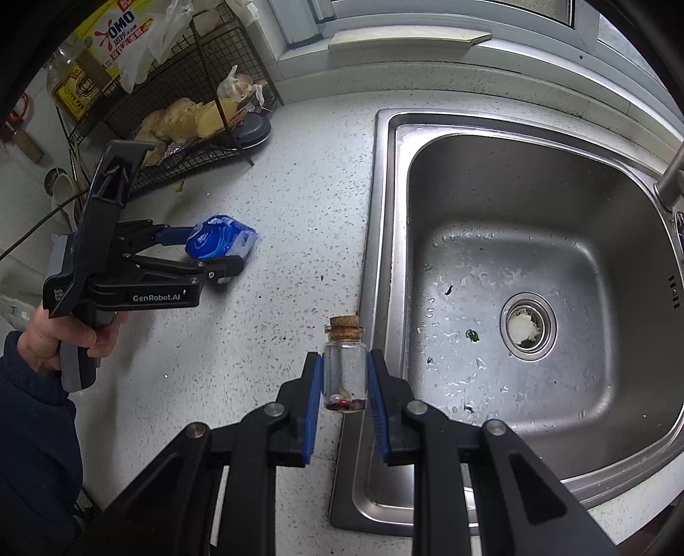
Estimate depth: point 166,466.
Answer:
4 centimeters.
Which one is closer up, point 297,83 or point 508,235?
Answer:
Point 297,83.
What's the depth of point 175,173 in this frame?
Answer:
29 centimeters.
Which one's further back, point 354,356 or point 333,512?
Answer:
Point 333,512.
Give me the direct distance from point 175,173 to point 333,512.
Answer:
43 centimeters.
Work out how far point 560,327 is from the camera's viewpoint.
Answer:
30 centimeters.
